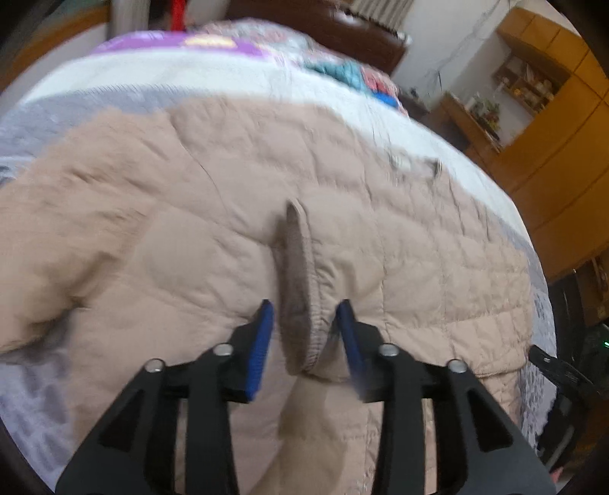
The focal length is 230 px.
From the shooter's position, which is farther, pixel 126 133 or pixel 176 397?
pixel 126 133

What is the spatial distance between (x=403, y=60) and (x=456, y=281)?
2.68 m

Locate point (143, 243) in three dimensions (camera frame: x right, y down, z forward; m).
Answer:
(-0.104, -0.005, 0.122)

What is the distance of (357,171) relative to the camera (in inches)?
8.88

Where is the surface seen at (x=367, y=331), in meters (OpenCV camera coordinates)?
(0.026, 0.035, 0.094)

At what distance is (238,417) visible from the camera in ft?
0.32

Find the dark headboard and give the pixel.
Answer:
(342, 34)

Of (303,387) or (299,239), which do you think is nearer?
(303,387)

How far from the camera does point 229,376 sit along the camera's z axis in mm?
67

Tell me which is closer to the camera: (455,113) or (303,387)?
(303,387)

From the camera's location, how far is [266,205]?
168mm

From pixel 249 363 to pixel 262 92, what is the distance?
1.006 feet

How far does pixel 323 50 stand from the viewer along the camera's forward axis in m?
1.52

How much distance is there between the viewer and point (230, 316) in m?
0.12

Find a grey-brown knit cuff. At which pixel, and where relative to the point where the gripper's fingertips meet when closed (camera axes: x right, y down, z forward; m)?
(300,297), offset (-0.003, -0.009, -0.001)

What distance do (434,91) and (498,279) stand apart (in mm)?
2784

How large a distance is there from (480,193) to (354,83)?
2.975ft

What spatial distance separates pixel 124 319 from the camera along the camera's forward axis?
9.8 centimetres

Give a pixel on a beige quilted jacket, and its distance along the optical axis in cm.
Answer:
(190, 228), 13.9 cm

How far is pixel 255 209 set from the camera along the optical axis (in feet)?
0.54
